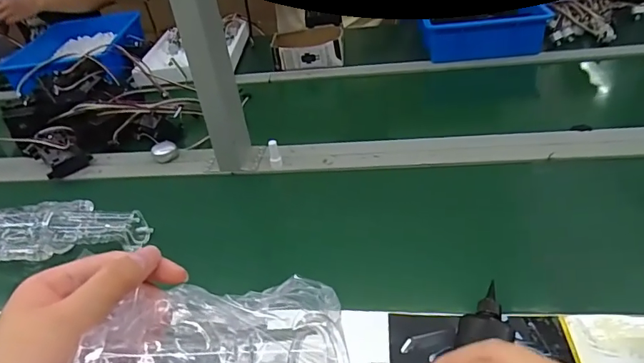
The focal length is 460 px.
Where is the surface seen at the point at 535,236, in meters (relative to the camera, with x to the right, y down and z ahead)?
(0.291, 0.074, 0.632)

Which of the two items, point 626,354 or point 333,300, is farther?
point 626,354

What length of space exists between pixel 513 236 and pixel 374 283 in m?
0.21

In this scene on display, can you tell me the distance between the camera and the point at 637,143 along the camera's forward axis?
0.78m

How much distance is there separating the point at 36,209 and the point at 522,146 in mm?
792

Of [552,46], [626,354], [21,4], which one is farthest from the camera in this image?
[21,4]

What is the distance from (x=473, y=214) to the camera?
2.251 feet

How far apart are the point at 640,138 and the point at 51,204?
948 millimetres

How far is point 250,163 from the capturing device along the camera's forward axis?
824mm

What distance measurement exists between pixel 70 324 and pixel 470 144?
2.489 feet

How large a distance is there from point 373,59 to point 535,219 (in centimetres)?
93.1

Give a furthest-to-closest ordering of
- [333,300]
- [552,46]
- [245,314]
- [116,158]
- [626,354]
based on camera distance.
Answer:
[552,46] > [116,158] > [626,354] > [333,300] > [245,314]

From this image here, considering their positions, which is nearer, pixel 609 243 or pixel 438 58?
pixel 609 243

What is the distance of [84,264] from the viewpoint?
0.25m

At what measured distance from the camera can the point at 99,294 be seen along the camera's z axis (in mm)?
227

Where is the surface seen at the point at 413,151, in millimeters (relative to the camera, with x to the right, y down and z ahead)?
(163, -53, 831)

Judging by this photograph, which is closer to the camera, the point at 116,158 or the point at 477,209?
the point at 477,209

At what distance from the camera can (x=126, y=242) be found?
0.66 meters

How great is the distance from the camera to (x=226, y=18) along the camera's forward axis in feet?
4.34

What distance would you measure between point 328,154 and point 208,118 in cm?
21.3

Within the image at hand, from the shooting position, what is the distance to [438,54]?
3.601ft

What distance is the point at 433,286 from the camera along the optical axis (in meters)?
0.68

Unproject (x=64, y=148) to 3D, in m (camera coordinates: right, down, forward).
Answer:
(-0.476, -0.060, 0.859)
